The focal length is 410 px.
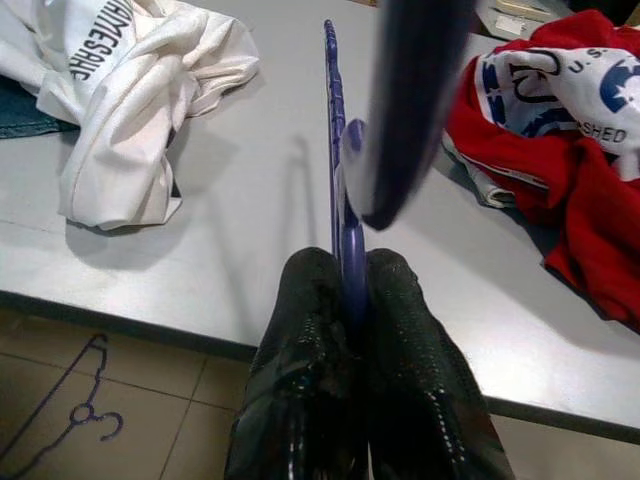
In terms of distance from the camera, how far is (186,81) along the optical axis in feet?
0.937

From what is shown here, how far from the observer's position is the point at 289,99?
36.7 centimetres

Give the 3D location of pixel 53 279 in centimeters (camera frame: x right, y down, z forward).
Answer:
(-13.1, 2.1, 19.5)

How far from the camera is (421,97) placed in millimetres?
54

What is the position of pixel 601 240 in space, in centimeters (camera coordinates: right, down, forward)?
(16.9, 0.3, 24.1)

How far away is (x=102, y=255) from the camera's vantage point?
21.0cm

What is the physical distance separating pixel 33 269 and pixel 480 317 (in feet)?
0.782

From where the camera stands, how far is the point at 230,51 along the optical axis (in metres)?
0.358

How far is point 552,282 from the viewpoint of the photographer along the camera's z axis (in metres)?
0.259

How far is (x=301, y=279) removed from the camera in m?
0.076

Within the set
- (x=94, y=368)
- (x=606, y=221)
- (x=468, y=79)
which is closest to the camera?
(x=606, y=221)

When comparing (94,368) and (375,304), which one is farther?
(94,368)

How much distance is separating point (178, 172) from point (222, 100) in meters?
0.103

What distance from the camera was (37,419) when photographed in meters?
0.785

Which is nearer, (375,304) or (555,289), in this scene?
(375,304)

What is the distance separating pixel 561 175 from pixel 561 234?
4.0 centimetres

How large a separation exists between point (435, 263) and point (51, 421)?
0.880 meters

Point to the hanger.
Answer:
(336, 149)
